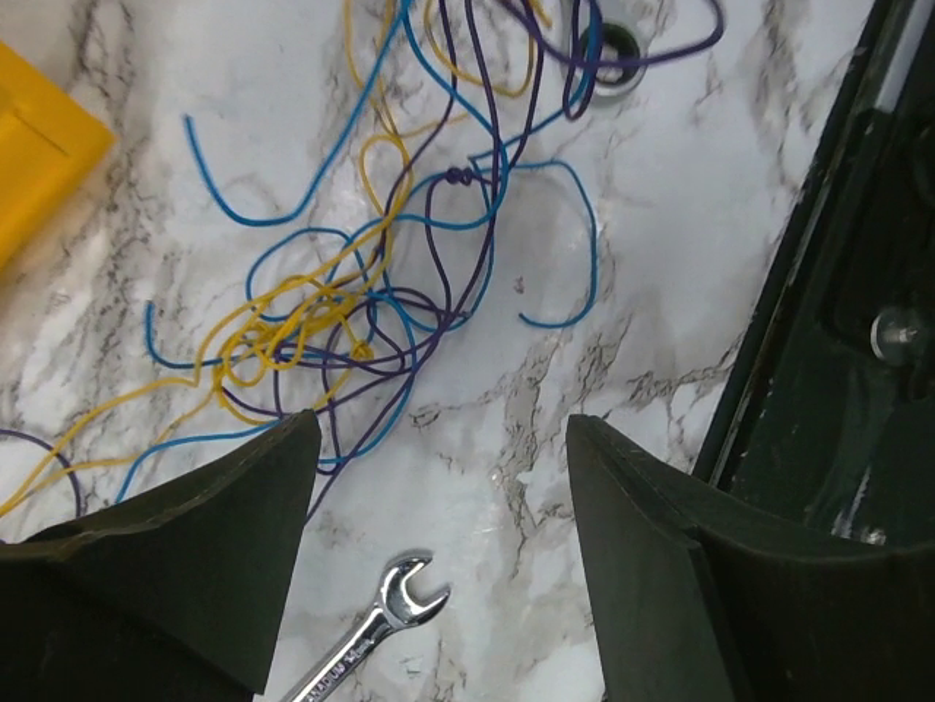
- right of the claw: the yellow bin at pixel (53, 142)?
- No.
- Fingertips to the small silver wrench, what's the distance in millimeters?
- Approx. 129 mm.
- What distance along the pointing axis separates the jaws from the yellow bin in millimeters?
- Approx. 95 mm.
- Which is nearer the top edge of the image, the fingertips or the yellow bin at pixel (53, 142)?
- The yellow bin at pixel (53, 142).
